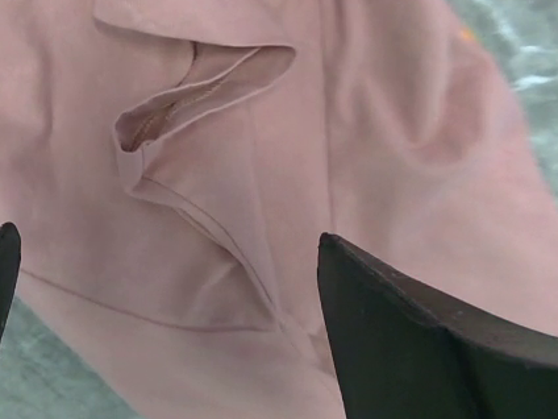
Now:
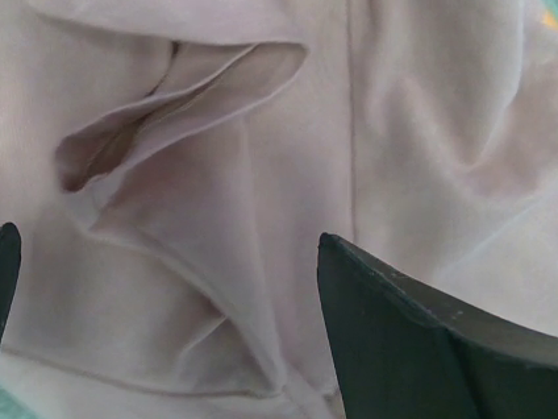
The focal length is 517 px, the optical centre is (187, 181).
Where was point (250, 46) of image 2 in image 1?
[256, 48]
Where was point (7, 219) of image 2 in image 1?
[65, 182]
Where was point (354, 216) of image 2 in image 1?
[330, 186]
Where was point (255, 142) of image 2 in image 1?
[255, 125]
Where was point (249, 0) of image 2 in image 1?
[254, 16]
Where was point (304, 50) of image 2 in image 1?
[294, 52]
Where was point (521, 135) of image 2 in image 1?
[450, 117]
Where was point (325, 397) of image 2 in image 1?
[310, 336]
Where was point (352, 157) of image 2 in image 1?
[327, 137]
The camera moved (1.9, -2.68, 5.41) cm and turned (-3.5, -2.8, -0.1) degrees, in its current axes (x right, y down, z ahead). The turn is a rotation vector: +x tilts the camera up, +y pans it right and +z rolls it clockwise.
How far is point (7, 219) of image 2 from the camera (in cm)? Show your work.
Same point in image 1: (65, 182)
Lens distortion: small
With the camera's turn undone = (65, 182) rotated by (3.5, 2.8, 0.1) degrees = (91, 150)
Parallax in x = 91 - 7 = 84 px
Pixels from centre = 91 - 187 = -96 px
Depth = (focal length * move right - pixels from centre * move ahead) / parallax = (517 * 1.9 - (-96) * 5.41) / 84 = (982.3 - (-519.36)) / 84 = 1501.66 / 84 = 17.9 cm
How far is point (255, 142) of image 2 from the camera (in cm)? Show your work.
Same point in image 1: (255, 125)
Lens distortion: small
With the camera's turn undone = (255, 125) rotated by (3.5, 2.8, 0.1) degrees = (282, 92)
Parallax in y = 92 - 142 = -50 px
Pixels from centre = 92 - 181 = -89 px
Depth = (focal length * move down - pixels from centre * move ahead) / parallax = (517 * (-2.68) - (-89) * 5.41) / (-50) = (-1385.56 - (-481.49)) / (-50) = -904.07 / (-50) = 18.1 cm
